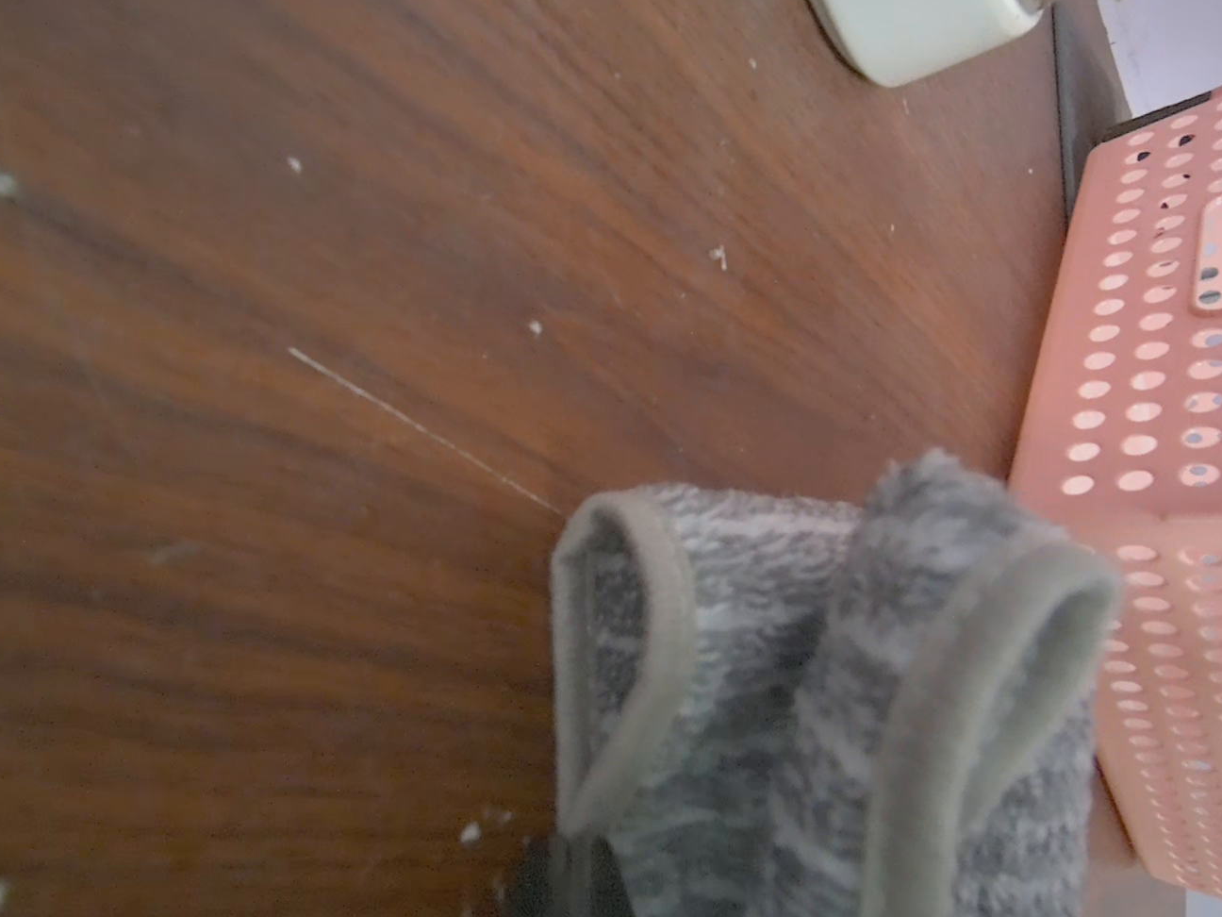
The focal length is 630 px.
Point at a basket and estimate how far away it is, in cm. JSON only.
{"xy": [1187, 456], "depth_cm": 19.6}
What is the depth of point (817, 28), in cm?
16.9
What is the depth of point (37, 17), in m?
0.069
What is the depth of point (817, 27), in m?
0.170
